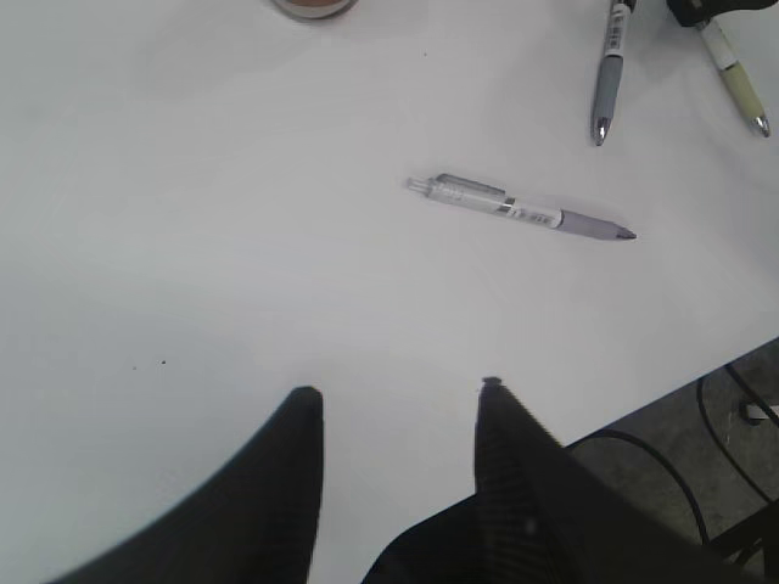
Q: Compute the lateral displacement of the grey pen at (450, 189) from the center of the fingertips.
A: Just about 3.0 cm right.
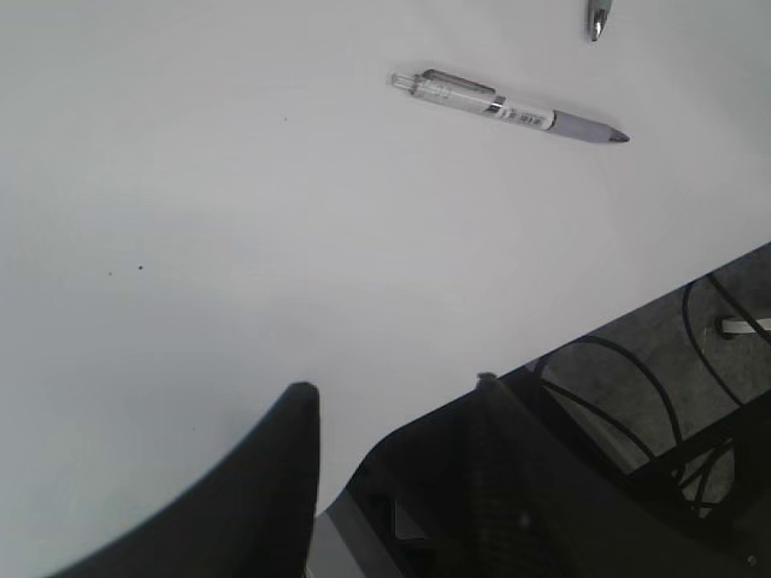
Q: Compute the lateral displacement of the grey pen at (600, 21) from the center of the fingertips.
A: Just about 12.1 cm right.
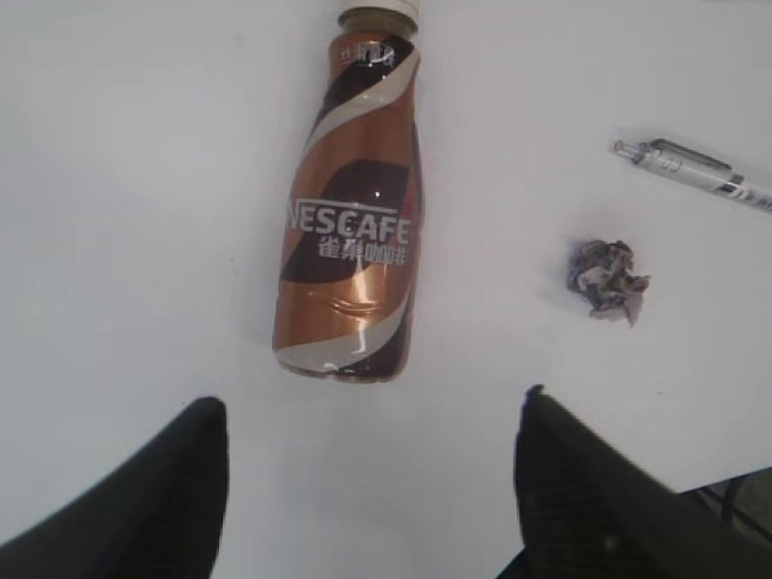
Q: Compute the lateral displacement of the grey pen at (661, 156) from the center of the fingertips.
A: Just about 13.9 cm right.
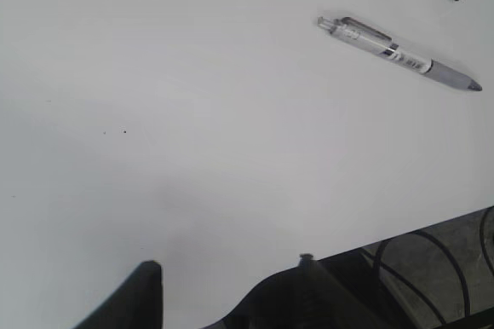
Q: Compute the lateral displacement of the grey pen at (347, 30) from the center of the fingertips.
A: Just about 8.4 cm right.
